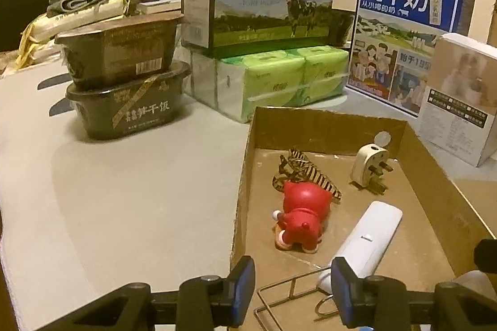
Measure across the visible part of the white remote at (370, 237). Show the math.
Real size ≈ 3.8 cm
Edges: (355, 226), (386, 248)
Apparent size = sqrt((386 - 355)^2 + (248 - 226)^2) = 38 px
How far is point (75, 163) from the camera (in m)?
0.39
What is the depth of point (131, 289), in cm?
8.9
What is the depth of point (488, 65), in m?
0.42
